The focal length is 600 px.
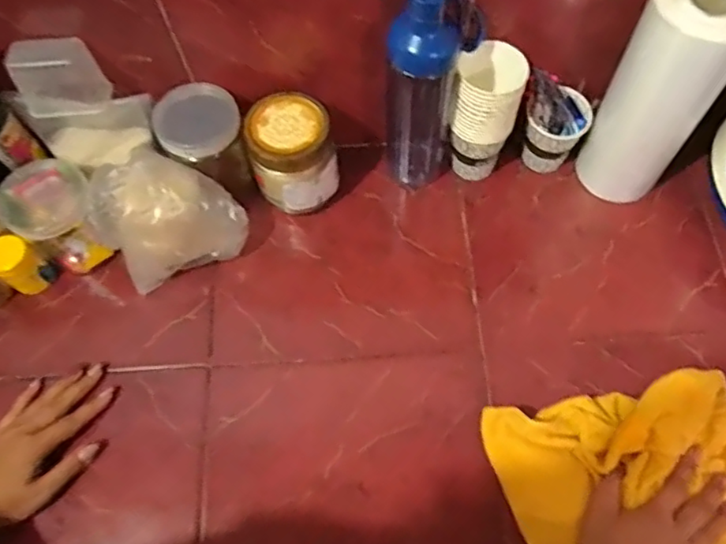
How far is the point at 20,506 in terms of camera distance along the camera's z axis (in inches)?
22.74

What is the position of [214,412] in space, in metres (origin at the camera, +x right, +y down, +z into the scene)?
(-0.157, 0.149, 0.641)

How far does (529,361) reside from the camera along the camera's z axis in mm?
649

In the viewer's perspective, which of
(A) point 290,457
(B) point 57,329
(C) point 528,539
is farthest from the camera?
(B) point 57,329

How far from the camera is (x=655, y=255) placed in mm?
700

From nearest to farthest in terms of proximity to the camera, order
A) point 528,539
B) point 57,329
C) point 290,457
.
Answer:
point 528,539 → point 290,457 → point 57,329

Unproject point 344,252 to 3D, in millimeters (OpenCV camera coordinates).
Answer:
(-22, -23, 713)

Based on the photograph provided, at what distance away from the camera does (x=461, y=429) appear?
2.007 feet

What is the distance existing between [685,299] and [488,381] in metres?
0.26

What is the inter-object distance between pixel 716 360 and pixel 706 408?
0.10 meters

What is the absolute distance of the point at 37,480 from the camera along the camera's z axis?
1.915 ft

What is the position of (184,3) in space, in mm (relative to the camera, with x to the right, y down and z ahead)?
(-172, -259, 586)

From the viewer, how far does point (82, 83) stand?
24.36 inches

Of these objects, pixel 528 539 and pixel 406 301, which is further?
pixel 406 301

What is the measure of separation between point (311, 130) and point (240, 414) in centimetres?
31.4

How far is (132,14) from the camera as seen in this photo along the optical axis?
0.60m

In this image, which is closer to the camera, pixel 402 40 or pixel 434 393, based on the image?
pixel 402 40

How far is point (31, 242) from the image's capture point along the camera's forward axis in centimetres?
65.7

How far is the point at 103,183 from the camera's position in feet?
1.99

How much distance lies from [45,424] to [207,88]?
38.7 cm

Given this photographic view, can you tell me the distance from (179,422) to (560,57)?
0.57 m

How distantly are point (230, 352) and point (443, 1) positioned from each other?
0.42 m

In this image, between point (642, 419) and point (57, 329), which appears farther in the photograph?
point (57, 329)
